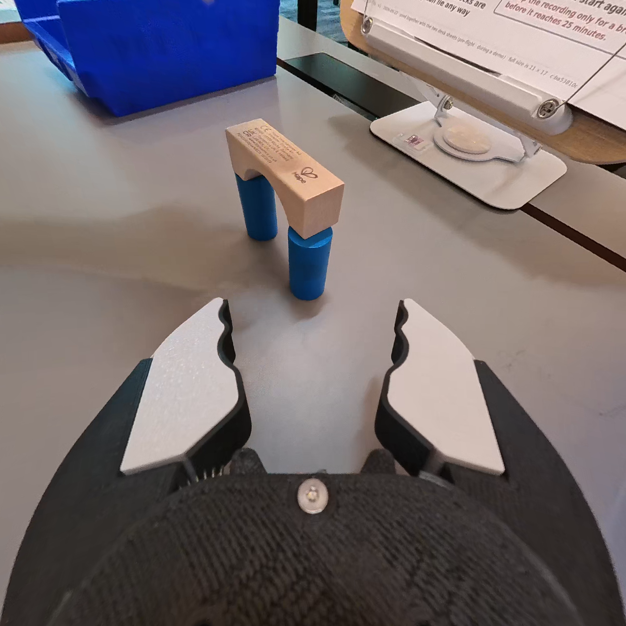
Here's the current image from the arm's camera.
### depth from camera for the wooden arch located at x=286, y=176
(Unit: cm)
Around 15.3 cm.

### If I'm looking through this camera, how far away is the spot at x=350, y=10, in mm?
Around 283 mm.

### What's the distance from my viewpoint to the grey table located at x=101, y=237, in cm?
Around 23.9 cm.

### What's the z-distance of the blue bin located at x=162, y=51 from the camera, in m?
Around 0.325 m.

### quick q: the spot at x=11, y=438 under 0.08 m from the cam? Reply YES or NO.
NO.

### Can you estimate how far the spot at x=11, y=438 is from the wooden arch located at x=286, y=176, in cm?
Around 22.4 cm.

